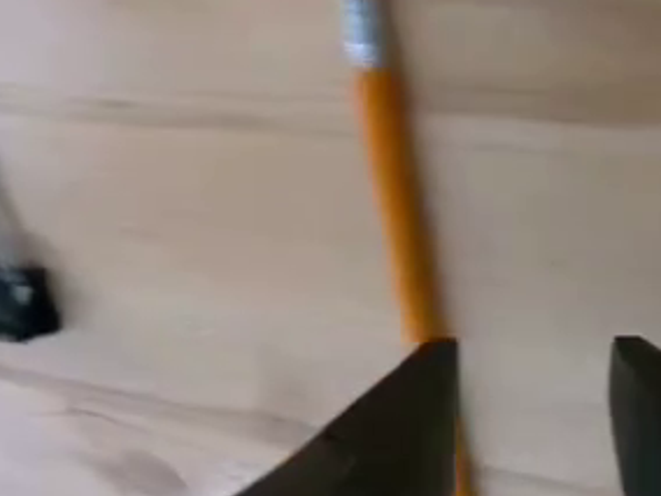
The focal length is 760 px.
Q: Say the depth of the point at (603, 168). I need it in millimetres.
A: Roughly 135 millimetres.
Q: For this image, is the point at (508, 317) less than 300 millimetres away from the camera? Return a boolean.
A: True
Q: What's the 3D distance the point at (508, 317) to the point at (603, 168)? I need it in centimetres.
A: roughly 4.0 centimetres
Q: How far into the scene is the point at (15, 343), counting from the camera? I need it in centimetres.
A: It's 25.4 centimetres away.
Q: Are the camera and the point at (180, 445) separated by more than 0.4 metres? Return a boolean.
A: False
